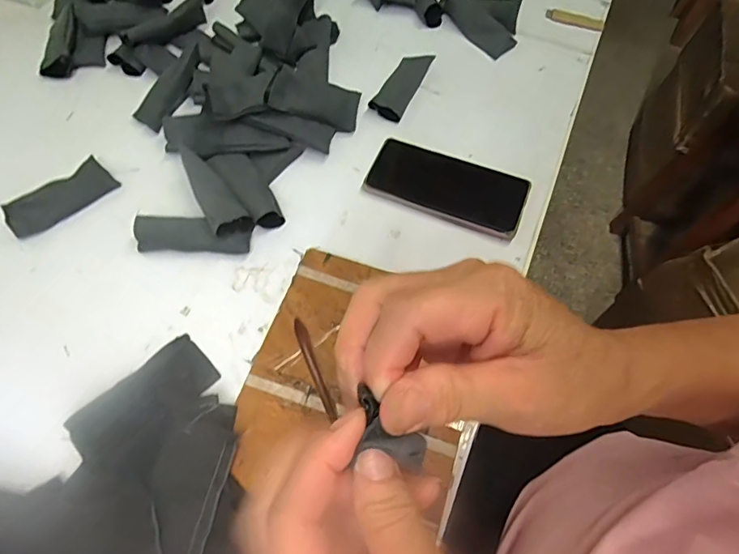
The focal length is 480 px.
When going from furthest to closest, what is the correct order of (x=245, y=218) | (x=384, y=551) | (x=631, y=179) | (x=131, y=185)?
(x=631, y=179), (x=131, y=185), (x=245, y=218), (x=384, y=551)

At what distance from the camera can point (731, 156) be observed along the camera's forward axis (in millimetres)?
1136

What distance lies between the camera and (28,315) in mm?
428

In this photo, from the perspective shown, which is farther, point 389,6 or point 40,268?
point 389,6

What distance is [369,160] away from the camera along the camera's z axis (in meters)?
0.522

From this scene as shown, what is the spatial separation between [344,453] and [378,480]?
0.67 inches

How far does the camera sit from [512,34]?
61.6 centimetres

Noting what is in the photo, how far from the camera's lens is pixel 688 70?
1254 mm

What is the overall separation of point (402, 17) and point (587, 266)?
966 millimetres

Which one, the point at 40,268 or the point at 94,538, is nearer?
the point at 94,538

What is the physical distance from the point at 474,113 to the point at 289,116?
0.730 ft

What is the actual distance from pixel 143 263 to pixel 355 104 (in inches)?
11.27

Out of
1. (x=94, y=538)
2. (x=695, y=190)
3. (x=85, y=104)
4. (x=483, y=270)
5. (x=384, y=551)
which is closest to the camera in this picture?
(x=384, y=551)

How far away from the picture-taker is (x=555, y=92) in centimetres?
58.3

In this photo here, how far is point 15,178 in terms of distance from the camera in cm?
50.6

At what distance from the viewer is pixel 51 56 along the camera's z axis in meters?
0.571

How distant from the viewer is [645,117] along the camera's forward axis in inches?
57.18

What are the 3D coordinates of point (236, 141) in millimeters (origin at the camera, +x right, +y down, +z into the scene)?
(-137, -139, 491)

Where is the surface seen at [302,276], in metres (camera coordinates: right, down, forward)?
(-0.061, 0.000, 0.440)

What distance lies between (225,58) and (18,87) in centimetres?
25.0

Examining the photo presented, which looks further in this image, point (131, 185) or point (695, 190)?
point (695, 190)

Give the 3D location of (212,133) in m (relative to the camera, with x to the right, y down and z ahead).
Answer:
(-0.160, -0.147, 0.488)

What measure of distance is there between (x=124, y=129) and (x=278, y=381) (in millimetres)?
352
